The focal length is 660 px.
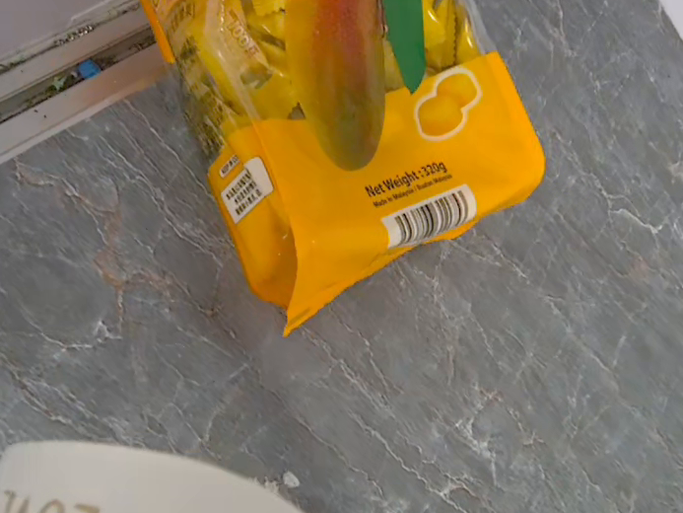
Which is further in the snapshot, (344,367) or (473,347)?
(473,347)

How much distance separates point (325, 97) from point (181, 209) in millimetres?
75

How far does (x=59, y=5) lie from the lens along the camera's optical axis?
0.31m

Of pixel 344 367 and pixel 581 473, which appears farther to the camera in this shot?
pixel 581 473

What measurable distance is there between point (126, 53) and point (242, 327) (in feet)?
0.50

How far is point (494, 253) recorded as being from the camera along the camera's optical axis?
1.177 ft

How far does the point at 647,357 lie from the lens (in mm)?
390

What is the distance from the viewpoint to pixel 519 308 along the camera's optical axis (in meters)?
0.36

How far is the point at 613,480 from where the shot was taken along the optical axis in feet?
1.16

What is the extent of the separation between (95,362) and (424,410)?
0.15 meters

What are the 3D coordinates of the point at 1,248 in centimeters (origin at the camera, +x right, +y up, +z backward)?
(-12.7, 0.2, -25.0)

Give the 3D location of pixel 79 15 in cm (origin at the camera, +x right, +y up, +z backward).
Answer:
(-12.5, 10.5, -33.1)

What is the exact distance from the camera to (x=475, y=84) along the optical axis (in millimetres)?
297

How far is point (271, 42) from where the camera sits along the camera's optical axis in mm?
270

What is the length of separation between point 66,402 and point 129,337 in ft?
0.11

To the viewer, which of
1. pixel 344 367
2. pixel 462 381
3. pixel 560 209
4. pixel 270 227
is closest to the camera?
pixel 270 227

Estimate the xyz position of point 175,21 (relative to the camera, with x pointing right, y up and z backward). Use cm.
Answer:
(-6.0, 7.7, -25.1)

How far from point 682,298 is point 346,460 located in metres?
0.26

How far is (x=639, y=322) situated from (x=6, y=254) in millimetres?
338

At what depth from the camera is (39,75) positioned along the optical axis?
1.059 feet

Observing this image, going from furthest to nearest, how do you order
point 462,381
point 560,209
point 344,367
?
point 560,209, point 462,381, point 344,367

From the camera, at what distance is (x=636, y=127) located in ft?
1.44

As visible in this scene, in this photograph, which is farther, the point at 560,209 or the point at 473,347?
the point at 560,209
